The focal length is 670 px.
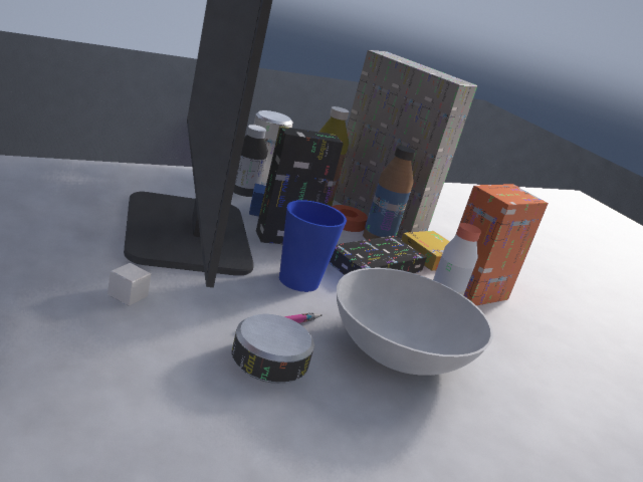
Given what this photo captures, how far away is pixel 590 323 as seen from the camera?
1.02 meters

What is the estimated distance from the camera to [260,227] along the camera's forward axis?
1.00 meters

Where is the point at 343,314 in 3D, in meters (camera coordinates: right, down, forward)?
(0.024, 0.082, 0.752)

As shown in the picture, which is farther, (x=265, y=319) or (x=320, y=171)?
(x=320, y=171)

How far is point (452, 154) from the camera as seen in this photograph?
3.613ft

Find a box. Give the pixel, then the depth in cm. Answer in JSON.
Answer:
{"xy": [404, 119], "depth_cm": 109.6}

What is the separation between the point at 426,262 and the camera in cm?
105.4

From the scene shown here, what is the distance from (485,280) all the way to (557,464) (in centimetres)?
31.6

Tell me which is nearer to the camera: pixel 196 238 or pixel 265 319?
pixel 265 319

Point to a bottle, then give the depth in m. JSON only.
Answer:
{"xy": [459, 258], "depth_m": 0.896}

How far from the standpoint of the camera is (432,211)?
3.745 ft

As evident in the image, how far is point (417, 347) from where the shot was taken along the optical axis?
821mm

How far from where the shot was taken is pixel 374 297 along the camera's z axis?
859 millimetres

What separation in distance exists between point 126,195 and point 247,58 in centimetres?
49.0

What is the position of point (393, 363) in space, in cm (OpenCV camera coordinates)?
(7.7, 13.2, 72.9)

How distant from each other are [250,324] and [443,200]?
757 millimetres

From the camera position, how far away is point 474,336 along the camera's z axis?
31.83 inches

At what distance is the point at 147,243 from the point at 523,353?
1.682 ft
